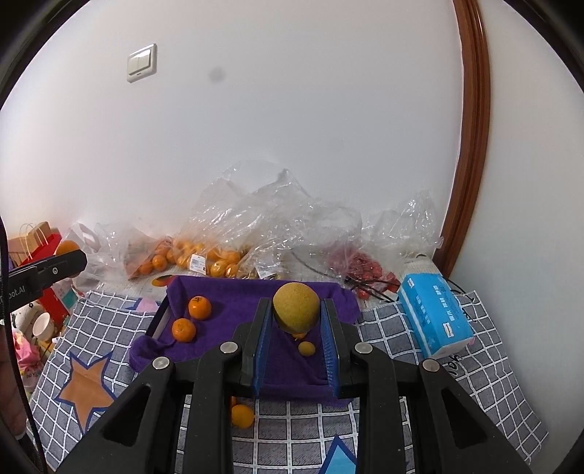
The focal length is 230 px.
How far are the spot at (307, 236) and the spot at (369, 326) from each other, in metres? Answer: 0.192 metres
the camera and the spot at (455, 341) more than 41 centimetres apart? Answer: nope
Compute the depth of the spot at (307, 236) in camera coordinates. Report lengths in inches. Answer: 15.5 inches
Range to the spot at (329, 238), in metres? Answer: 0.372 metres
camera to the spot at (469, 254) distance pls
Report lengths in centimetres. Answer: 46.7 centimetres
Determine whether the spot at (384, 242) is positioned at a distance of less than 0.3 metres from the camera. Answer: nope
